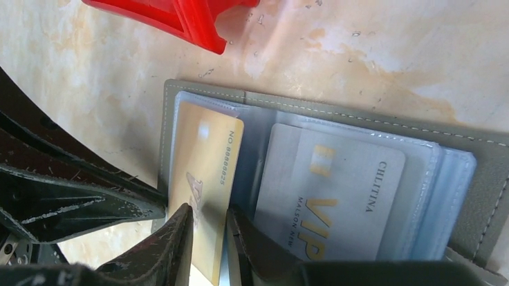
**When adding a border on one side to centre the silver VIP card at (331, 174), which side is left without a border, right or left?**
left

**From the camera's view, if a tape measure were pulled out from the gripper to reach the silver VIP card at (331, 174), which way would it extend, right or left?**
right

